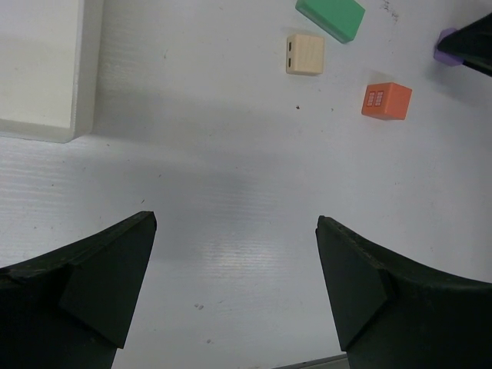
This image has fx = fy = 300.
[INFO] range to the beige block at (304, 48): 25.0 centimeters
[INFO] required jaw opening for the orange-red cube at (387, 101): 4.1 centimeters
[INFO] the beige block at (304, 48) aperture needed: 3.2 centimeters
